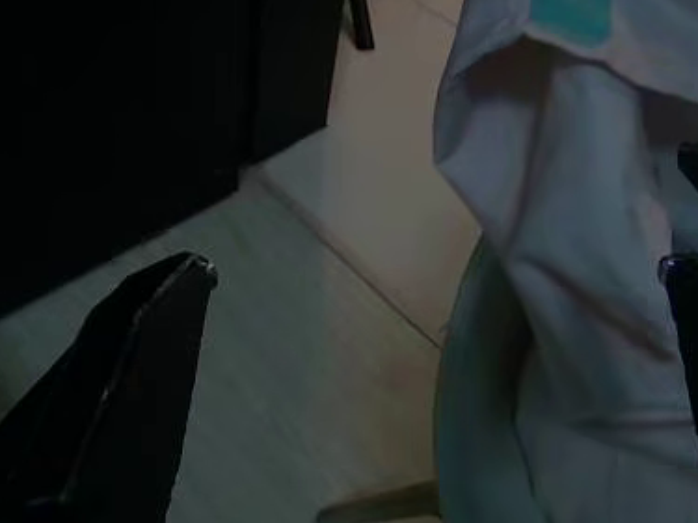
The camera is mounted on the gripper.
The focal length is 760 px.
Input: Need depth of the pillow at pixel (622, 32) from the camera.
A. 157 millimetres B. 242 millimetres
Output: B
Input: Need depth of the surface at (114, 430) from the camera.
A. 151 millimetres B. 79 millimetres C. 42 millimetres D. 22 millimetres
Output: B
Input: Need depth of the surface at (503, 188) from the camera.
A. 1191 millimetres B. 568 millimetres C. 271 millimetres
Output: C
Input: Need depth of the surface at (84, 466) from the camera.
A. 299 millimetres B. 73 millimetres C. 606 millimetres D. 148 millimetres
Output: B
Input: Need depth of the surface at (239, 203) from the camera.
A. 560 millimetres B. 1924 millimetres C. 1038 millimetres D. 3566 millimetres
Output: C
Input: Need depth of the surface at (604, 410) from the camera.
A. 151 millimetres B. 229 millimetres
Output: B
